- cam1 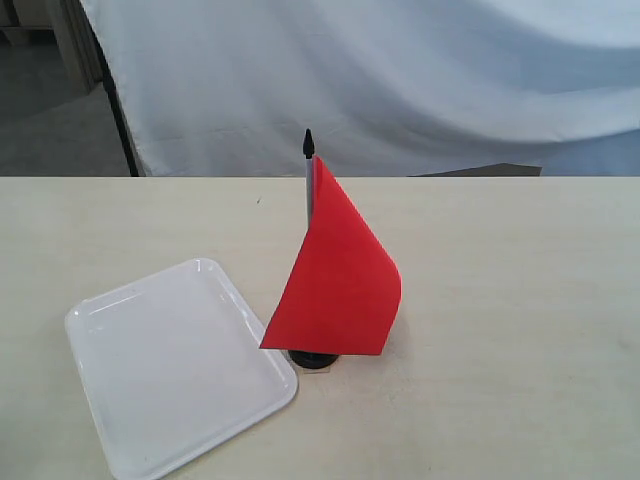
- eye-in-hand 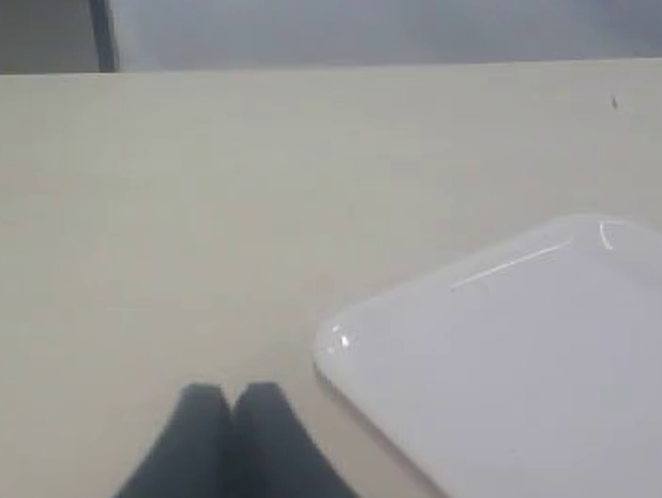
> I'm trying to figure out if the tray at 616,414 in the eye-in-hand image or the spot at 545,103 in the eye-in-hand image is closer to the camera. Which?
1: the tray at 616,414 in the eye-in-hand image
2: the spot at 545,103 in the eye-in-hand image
1
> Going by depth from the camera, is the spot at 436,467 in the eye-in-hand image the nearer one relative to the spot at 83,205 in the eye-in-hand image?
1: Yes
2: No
1
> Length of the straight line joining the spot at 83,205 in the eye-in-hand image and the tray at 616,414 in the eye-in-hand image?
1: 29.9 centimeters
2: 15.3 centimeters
1
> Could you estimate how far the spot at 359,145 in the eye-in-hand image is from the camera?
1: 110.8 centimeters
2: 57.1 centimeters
2
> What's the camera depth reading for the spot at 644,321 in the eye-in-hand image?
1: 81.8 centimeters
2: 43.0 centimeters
2
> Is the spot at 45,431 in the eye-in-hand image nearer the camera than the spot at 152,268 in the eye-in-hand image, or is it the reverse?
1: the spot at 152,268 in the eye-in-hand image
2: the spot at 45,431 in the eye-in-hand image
2
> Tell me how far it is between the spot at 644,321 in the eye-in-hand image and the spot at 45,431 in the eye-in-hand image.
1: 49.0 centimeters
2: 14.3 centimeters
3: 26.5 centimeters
3
